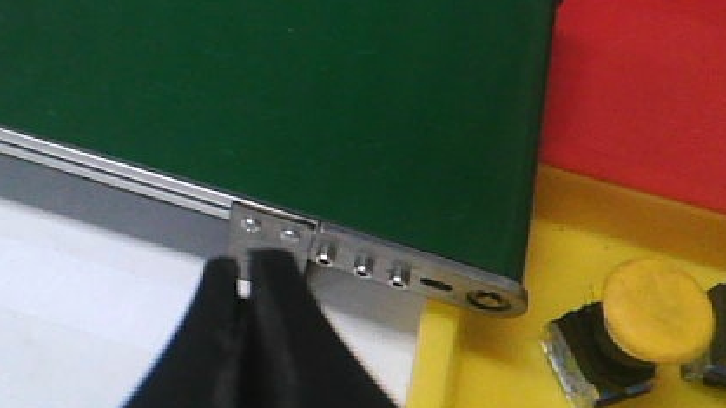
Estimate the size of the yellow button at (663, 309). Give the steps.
Actual size ≈ 3.8 cm
Endpoints: (604, 314), (711, 306)
Size in the image = √((711 − 604)² + (314 − 306)²) = 107 px
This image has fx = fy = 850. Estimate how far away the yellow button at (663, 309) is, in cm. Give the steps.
Depth = focal length × actual size / size in the image = 850 × 3.8 / 107 = 30.2 cm
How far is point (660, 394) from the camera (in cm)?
36.1
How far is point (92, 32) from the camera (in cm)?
36.3
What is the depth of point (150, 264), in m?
0.383
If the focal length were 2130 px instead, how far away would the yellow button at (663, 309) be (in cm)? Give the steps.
Depth = focal length × actual size / size in the image = 2130 × 3.8 / 107 = 75.6 cm
